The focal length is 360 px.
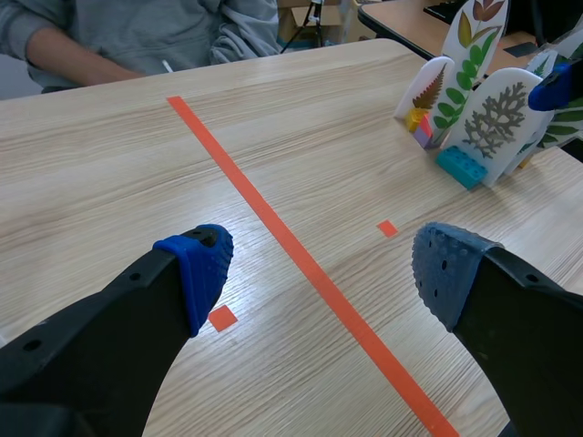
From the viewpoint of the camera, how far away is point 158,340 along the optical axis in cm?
9.2

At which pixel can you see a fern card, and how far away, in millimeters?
(428,91), 526 millimeters

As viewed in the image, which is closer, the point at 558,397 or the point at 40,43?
the point at 558,397

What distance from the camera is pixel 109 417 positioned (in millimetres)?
76

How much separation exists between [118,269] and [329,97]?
421 mm

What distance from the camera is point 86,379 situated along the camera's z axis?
0.068 meters

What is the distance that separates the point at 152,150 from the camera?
1.423ft

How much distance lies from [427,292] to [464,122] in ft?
1.482

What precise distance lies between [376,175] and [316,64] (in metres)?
0.293

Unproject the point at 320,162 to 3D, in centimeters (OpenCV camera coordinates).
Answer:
(3.4, -8.5, 47.9)

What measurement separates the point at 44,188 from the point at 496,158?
1.805ft

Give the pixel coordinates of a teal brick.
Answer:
(462, 167)

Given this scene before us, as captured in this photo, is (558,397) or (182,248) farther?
(182,248)

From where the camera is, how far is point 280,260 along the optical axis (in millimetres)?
368

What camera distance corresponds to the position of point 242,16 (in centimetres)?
71.5

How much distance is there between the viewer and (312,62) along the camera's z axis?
25.79 inches

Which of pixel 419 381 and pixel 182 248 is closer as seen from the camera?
pixel 182 248

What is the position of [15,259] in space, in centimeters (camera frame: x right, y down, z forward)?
(-25.0, 3.0, 31.7)

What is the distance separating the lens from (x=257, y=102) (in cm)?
54.1
